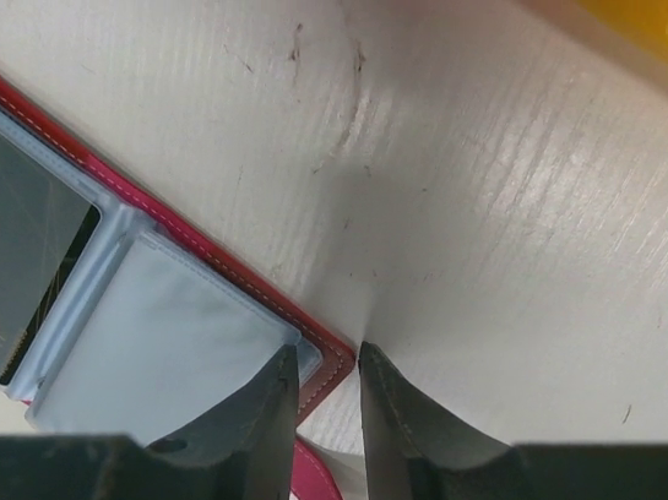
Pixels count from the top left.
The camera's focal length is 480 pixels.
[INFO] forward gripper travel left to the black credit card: 2.8 centimetres
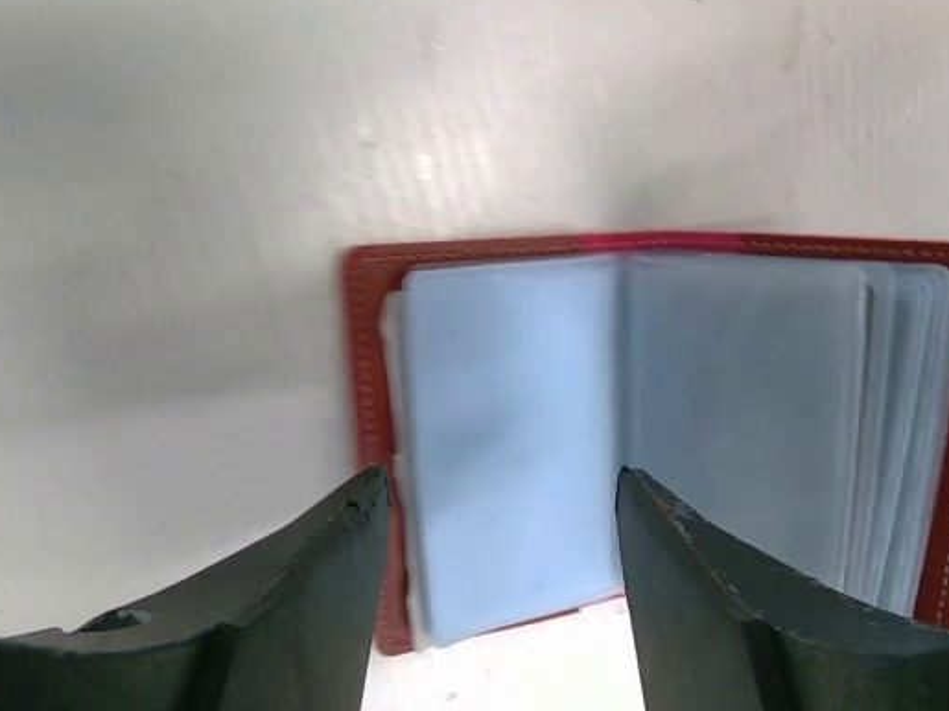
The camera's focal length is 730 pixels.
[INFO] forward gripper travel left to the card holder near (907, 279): 2.6 centimetres
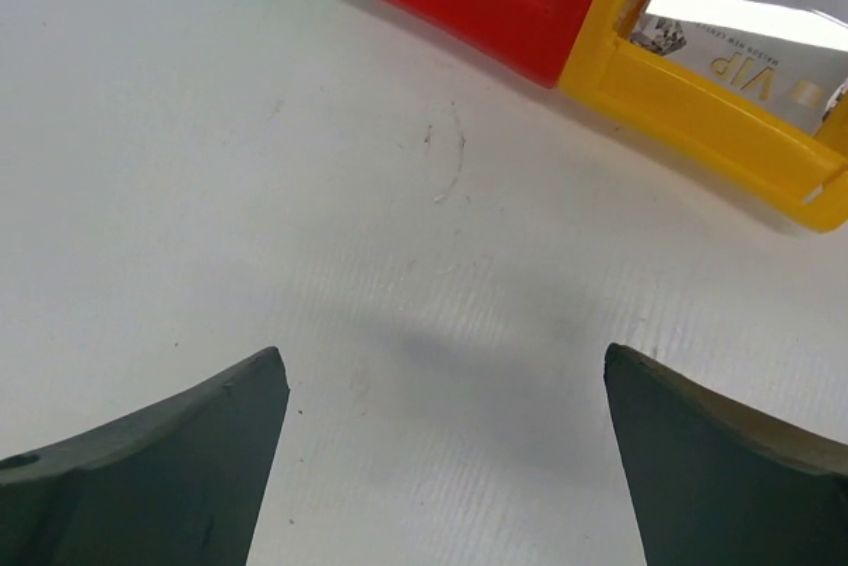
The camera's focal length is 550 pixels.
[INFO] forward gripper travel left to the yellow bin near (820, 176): 7.4 centimetres
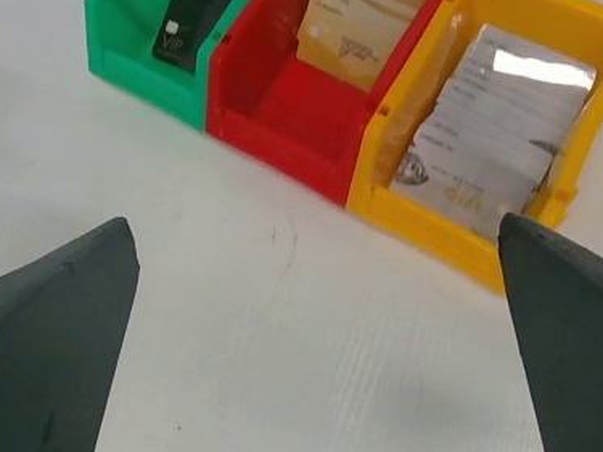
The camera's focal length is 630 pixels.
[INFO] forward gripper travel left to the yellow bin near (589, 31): 22.9 centimetres
